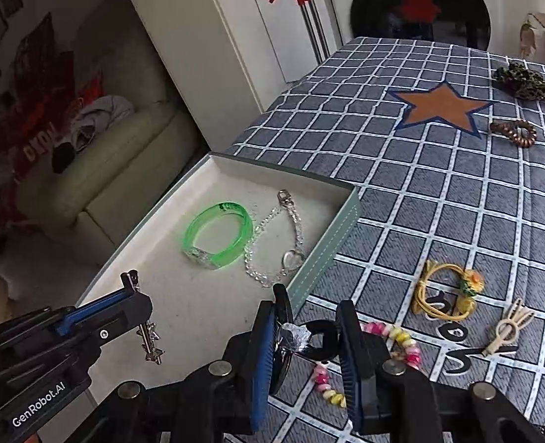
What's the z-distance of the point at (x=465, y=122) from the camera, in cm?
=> It's about 30.7 cm away.
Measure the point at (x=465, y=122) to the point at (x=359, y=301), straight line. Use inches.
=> Roughly 10.5 in in a straight line.
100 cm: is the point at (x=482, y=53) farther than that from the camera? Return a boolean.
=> false
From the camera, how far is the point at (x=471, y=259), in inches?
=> That's 8.1 in.
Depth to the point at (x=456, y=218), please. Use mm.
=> About 233 mm.
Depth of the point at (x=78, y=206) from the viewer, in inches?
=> It's about 32.1 in away.
